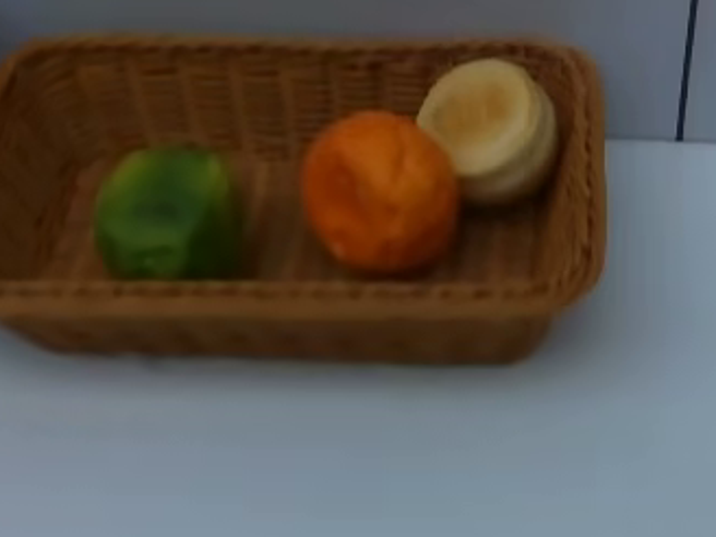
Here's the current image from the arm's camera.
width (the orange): 71 mm
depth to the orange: 588 mm
